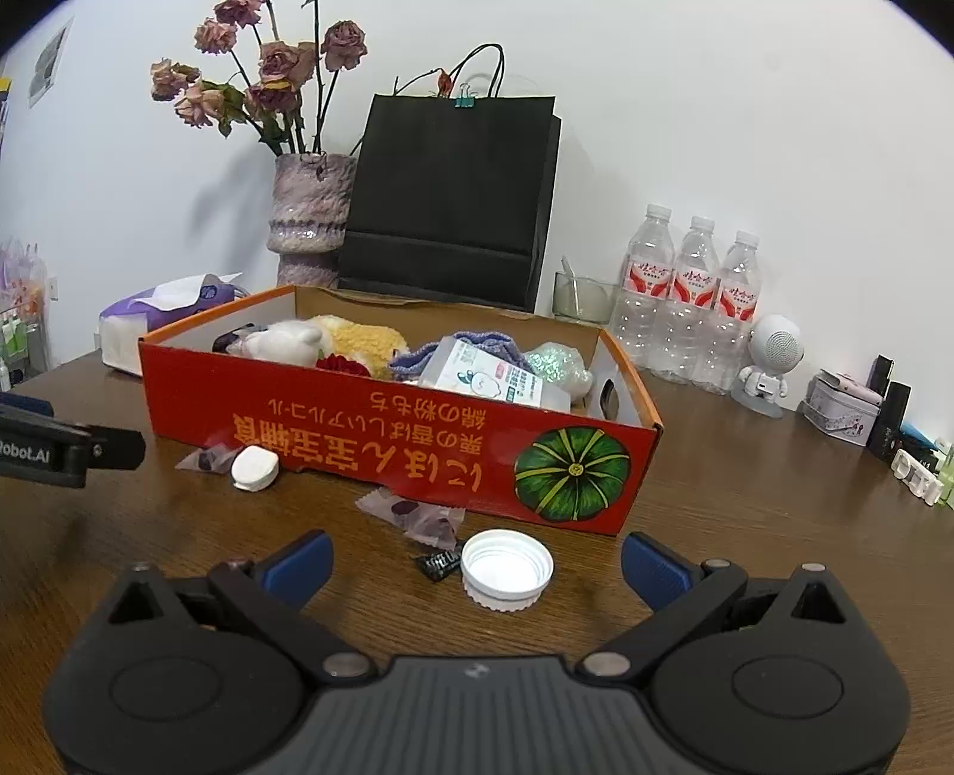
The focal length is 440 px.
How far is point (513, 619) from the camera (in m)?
0.18
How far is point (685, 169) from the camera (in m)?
0.48
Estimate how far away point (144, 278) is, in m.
0.80
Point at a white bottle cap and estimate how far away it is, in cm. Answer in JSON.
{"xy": [507, 569], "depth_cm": 18.8}
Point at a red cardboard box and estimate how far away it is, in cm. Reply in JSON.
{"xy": [369, 417], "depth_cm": 22.4}
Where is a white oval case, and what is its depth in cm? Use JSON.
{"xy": [256, 468], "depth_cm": 23.0}
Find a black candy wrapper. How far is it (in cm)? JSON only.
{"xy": [438, 563], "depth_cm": 19.4}
